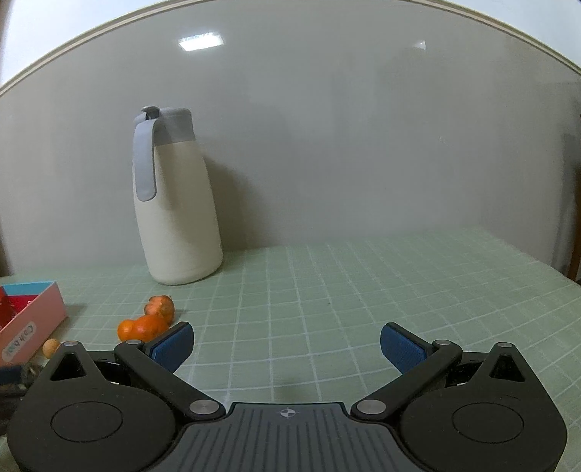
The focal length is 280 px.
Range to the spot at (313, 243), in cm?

Depth: 54.2 cm.

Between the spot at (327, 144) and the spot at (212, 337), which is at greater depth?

It would be the spot at (327, 144).

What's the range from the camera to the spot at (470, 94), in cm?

Close to 48.8 cm.

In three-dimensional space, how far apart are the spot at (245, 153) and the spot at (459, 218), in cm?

It comes to 47.8 cm.

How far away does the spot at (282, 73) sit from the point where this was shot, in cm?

The depth is 47.3 cm.

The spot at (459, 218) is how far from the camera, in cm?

Its depth is about 56.5 cm.

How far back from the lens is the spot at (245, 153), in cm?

The spot at (245, 153) sits about 51.1 cm away.

